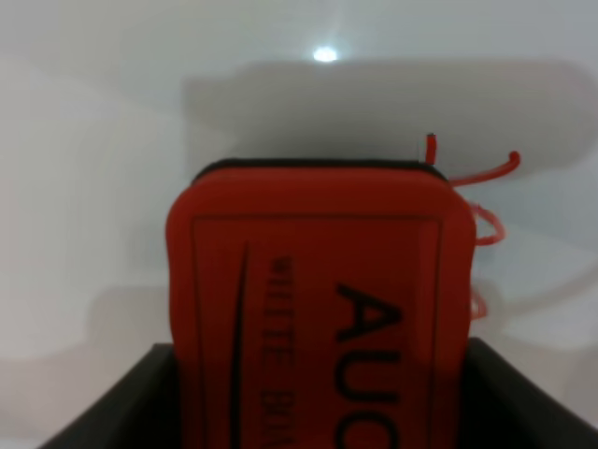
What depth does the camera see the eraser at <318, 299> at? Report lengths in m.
0.114 metres
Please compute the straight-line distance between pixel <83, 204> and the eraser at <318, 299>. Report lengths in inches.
3.2 inches
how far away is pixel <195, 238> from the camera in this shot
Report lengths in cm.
11.2 centimetres
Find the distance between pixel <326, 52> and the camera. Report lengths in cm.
15.0 centimetres
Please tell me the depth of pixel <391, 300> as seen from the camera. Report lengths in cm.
11.4 centimetres
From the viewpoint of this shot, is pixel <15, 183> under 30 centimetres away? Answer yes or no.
yes
